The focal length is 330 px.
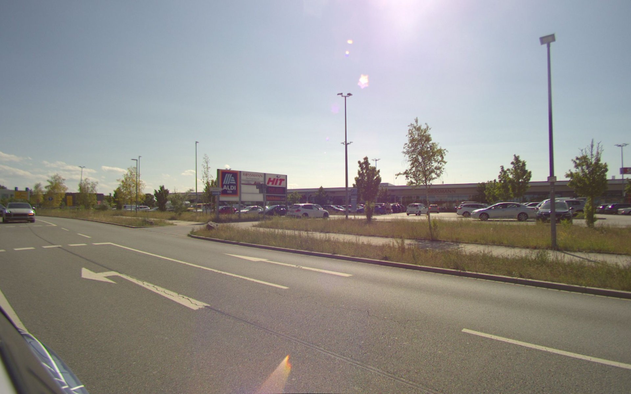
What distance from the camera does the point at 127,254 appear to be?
993cm

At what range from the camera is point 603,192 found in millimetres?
16127

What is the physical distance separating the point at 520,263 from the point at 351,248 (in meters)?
5.39

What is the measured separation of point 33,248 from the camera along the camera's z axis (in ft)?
37.5

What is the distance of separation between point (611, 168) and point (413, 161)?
382 inches

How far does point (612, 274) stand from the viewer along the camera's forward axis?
296 inches

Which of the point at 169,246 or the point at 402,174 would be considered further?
the point at 402,174

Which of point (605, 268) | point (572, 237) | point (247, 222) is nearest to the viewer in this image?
point (605, 268)

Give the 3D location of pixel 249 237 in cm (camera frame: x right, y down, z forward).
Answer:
(-277, 186, 1492)

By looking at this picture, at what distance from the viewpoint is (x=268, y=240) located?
1302cm

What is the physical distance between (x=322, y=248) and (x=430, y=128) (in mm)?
8502

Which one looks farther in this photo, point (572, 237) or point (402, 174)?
point (402, 174)

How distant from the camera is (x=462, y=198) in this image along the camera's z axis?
257 ft

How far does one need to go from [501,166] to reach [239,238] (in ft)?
122

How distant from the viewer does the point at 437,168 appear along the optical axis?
15386mm

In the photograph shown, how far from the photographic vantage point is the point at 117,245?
12.7m

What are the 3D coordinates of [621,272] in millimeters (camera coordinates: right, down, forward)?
(6838, 1632, 7202)

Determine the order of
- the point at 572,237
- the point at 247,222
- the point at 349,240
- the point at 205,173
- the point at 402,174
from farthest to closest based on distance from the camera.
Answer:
the point at 205,173, the point at 247,222, the point at 402,174, the point at 349,240, the point at 572,237

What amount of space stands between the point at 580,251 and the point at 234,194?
2520cm

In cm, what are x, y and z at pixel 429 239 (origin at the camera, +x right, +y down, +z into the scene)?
(510, 181, 1404)

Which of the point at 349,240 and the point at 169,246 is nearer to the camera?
the point at 169,246

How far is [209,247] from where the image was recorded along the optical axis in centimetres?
1248

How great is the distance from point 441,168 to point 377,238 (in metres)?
4.35
